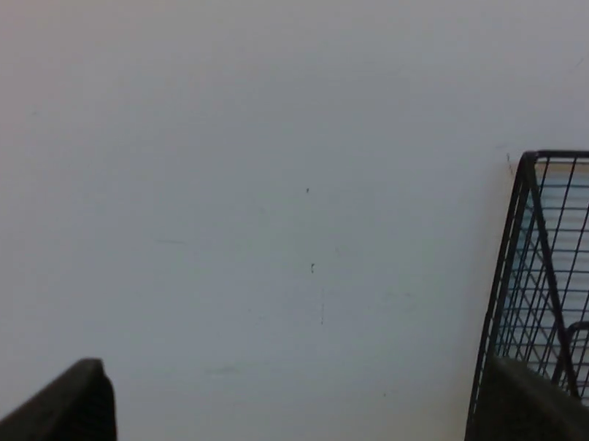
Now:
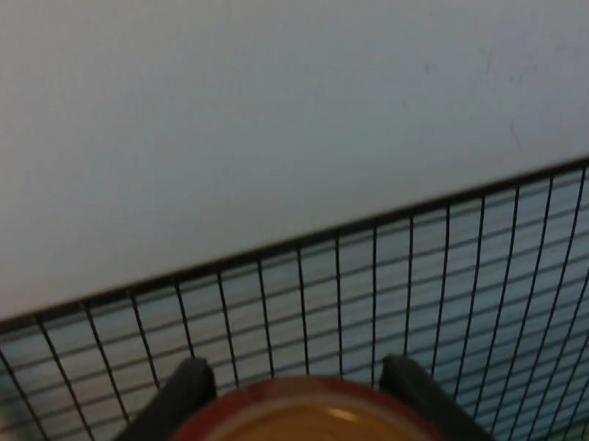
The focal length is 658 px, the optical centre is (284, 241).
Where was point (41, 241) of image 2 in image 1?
out of view
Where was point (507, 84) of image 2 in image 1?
out of view
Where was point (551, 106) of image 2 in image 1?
out of view
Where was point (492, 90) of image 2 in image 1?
out of view
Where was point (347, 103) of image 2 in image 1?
out of view
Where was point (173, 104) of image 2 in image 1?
out of view
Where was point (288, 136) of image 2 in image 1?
out of view
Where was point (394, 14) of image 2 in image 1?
out of view
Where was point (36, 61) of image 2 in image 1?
out of view
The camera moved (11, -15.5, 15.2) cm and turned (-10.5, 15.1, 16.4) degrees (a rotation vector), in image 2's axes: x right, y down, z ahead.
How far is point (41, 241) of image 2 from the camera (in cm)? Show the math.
Same point in image 1: out of view, so can't triangulate
Depth by eye ≈ 18.6 cm
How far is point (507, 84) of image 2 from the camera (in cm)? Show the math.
Same point in image 1: out of view, so can't triangulate
Depth by eye ≈ 22.1 cm
